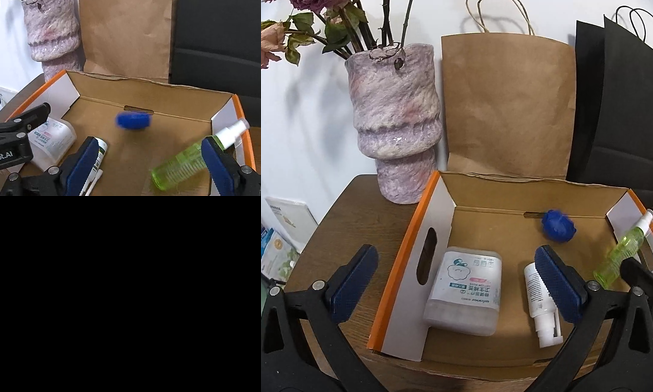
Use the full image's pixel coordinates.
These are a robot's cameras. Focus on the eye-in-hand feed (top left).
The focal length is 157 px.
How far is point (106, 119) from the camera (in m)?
0.272
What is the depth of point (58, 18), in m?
0.245
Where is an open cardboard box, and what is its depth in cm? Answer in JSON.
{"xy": [152, 88], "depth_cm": 25.7}
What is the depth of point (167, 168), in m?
0.170
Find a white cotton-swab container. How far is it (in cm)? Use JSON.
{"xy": [50, 141], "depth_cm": 17.5}
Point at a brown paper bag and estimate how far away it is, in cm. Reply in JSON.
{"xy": [127, 24], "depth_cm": 25.7}
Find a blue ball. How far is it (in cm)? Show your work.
Position in the image: (133, 120)
Endpoints: (116, 120), (150, 120)
Apparent size = 150 - 116 = 34 px
True size: about 5.4 cm
Depth = focal length * true size / apparent size = 157 * 5.4 / 34 = 24.9 cm
